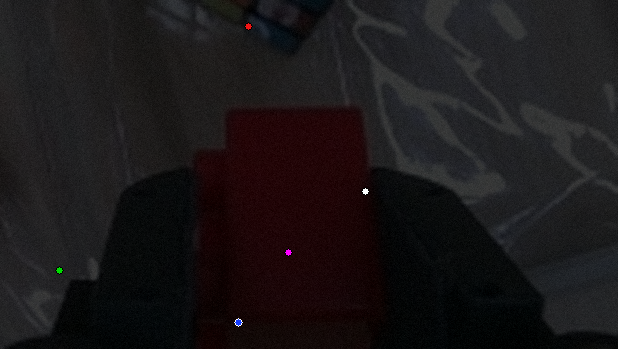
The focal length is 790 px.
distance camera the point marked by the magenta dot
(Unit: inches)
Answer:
3.9 in
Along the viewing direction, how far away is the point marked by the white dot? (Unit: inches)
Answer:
4.3 in
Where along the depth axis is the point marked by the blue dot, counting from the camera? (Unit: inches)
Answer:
3.7 in
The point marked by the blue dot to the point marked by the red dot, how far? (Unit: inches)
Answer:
6.5 in
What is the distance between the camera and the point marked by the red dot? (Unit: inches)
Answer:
9.7 in
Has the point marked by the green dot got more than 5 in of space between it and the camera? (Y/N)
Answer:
Y
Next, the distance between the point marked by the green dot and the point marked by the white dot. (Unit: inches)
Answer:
6.0 in
